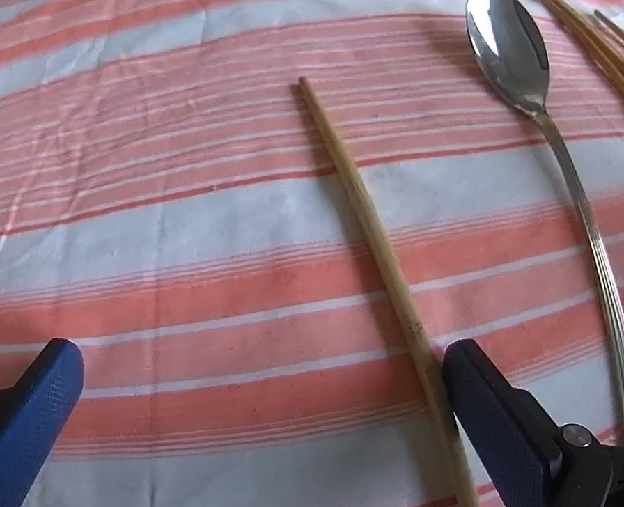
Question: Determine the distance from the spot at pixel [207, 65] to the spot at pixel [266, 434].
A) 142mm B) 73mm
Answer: A

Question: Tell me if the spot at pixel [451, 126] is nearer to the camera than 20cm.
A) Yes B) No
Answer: A

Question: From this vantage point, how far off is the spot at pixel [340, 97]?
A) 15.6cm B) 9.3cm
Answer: A

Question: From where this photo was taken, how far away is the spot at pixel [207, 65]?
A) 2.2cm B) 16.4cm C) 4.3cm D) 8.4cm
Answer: B

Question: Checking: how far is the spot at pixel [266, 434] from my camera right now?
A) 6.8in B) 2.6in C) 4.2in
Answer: C

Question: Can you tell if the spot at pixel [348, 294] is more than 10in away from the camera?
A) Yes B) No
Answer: B

